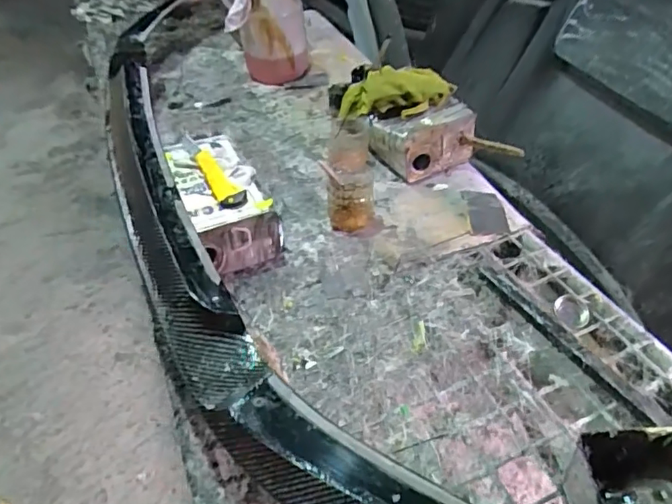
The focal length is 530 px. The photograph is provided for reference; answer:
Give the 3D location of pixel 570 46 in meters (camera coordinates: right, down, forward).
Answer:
(0.703, -0.616, 1.551)

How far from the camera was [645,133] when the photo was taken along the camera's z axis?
1482 millimetres

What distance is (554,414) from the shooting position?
2.086 feet

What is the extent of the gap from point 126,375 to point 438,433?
4.305 feet

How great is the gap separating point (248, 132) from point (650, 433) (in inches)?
38.76

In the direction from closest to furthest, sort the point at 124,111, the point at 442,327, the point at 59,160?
the point at 442,327
the point at 124,111
the point at 59,160

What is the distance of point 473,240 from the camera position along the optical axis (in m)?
0.893

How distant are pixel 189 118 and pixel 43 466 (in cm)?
101.1

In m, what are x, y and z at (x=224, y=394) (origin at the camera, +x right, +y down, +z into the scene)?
(-0.119, 0.153, 0.581)

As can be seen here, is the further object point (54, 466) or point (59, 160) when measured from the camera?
point (59, 160)

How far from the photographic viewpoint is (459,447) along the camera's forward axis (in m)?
0.613

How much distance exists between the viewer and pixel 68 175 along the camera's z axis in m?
2.498

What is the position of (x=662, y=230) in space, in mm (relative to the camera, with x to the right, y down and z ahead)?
(914, -61, 1433)

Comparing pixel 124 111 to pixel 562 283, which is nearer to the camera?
pixel 562 283

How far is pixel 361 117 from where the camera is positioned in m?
1.083

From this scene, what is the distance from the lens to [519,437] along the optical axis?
616 millimetres

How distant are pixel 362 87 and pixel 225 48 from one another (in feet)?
2.332

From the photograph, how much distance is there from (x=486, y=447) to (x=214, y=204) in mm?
506

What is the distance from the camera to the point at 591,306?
764 millimetres

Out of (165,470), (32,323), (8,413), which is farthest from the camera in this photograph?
(32,323)

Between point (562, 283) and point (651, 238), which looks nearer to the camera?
point (562, 283)

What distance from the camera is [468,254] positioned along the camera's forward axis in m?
0.874

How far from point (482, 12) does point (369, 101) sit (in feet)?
3.964
